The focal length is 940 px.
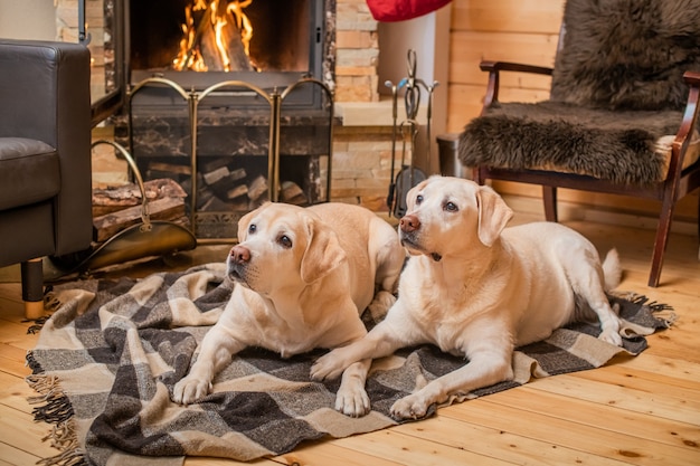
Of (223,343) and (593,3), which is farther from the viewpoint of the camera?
(593,3)

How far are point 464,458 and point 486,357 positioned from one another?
44 cm

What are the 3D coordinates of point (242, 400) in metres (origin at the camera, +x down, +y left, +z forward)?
(0.41, 0.26, 2.27)

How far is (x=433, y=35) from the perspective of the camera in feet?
14.5

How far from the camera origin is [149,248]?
133 inches

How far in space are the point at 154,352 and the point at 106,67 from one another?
5.29 ft

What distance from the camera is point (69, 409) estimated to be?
2.22 m

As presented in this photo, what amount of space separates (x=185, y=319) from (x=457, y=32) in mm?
2374

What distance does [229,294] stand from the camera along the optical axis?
3.06 meters

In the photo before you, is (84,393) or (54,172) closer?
(84,393)

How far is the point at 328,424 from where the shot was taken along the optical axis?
2.18 meters

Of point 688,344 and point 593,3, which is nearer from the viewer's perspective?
point 688,344

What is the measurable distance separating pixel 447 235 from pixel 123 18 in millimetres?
2024

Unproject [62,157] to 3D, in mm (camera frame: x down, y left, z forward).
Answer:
(-227, 859, 2795)

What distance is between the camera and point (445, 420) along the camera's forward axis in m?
2.25

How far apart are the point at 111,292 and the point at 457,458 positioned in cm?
148

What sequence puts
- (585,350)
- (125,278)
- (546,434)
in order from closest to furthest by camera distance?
(546,434) → (585,350) → (125,278)

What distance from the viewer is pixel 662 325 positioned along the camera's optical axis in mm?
2984

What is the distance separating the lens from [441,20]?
4.46 metres

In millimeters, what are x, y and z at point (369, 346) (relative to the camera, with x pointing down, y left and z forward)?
(307, -53, 2521)

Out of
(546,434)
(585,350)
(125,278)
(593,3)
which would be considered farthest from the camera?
(593,3)

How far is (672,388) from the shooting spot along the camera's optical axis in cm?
253

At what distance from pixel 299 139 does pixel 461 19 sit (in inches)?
45.7
